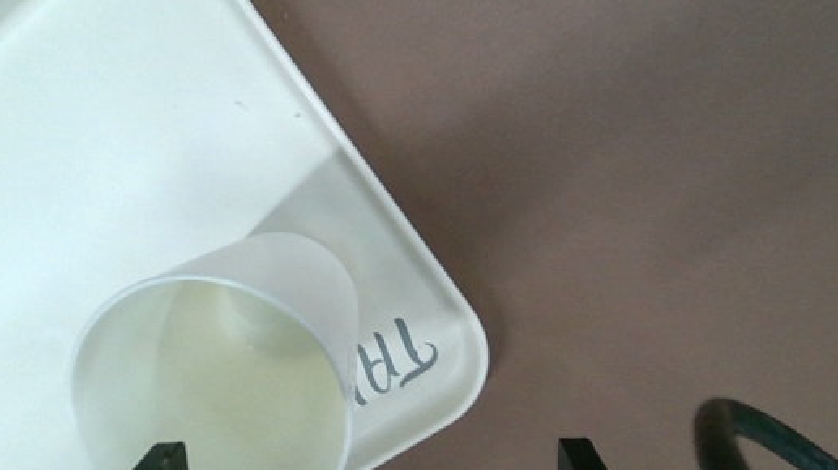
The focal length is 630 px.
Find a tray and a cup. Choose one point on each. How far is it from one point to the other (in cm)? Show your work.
Tray: pixel (109, 122), depth ≈ 22.9 cm
Cup: pixel (224, 355), depth ≈ 22.6 cm
Difference across the image ≈ 9.5 cm
Depth difference = 22.9 − 22.6 = 0.3 cm
Straight-line distance = √(difference across the image² + depth difference²) = √(9.5² + 0.3²) = 9.5 cm
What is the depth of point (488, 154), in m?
0.226
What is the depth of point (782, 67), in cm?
21.3
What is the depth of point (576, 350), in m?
0.242
